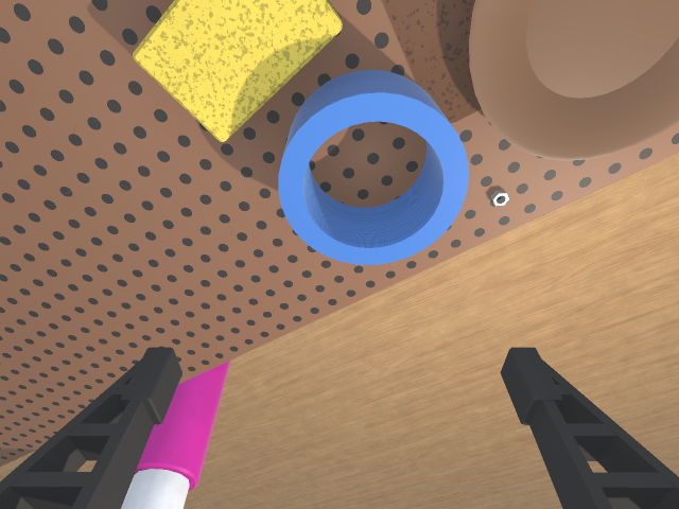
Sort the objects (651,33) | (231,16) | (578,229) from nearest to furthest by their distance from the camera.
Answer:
1. (231,16)
2. (651,33)
3. (578,229)

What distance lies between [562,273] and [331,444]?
1.287 metres

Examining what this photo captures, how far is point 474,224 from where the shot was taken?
27.8 centimetres

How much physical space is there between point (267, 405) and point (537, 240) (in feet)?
3.984

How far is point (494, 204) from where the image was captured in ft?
0.859

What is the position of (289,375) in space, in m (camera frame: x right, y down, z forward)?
(-0.196, 0.472, 1.478)

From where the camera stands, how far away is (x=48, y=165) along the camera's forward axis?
0.812 ft

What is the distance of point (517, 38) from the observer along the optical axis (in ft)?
0.652

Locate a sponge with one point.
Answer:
(233, 53)

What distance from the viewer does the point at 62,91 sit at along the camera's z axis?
0.220 metres

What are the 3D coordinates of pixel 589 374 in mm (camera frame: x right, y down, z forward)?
(979, 472, 1492)

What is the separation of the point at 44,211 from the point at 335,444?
1817 millimetres

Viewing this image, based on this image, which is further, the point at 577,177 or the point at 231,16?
the point at 577,177

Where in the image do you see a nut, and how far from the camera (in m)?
(502, 199), 0.264 m

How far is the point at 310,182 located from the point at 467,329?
121.8cm

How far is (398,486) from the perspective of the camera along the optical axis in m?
2.102

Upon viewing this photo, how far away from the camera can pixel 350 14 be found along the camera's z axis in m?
0.198

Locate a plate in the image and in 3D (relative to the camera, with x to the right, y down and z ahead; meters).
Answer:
(576, 73), at (0.132, -0.101, 0.212)

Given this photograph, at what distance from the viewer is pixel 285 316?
33.5 centimetres

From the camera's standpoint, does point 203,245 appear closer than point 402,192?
No
